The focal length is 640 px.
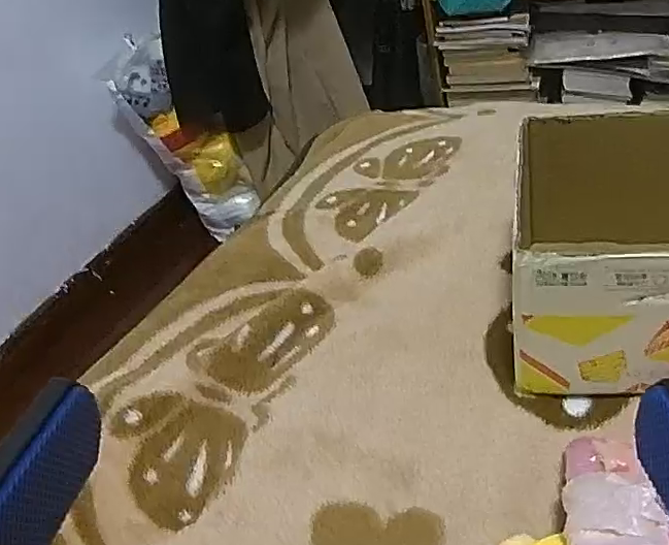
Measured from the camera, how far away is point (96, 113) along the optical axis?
4.050 feet

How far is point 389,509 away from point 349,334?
5.55 inches

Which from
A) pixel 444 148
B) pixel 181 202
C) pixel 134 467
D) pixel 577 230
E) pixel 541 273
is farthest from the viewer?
pixel 181 202

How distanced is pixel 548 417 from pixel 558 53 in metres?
1.035

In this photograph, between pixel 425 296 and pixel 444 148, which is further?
pixel 444 148

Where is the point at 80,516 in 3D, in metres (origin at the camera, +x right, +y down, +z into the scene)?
(-0.161, 0.158, 0.362)

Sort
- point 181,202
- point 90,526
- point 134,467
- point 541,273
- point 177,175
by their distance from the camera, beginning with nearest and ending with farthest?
point 541,273 < point 90,526 < point 134,467 < point 177,175 < point 181,202

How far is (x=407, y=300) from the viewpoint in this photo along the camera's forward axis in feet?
1.484

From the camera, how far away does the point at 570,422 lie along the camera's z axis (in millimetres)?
347

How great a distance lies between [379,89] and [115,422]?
1.068m

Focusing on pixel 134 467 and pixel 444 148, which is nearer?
pixel 134 467

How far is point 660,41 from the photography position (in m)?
1.108

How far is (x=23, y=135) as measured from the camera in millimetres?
1101

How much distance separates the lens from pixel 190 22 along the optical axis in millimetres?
1099

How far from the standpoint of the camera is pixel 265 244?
1.910 ft

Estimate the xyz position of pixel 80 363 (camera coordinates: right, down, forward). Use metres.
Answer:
(-0.538, 0.203, 1.273)

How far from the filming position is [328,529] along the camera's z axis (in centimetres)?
32.4

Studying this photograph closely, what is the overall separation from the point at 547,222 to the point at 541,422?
158 mm

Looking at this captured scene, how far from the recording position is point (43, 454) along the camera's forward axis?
0.284 feet

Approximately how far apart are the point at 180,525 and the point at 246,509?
42 millimetres

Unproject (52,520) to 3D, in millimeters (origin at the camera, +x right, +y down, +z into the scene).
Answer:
(-44, 39, 87)

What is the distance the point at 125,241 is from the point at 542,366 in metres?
1.180

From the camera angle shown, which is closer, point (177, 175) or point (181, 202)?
point (177, 175)
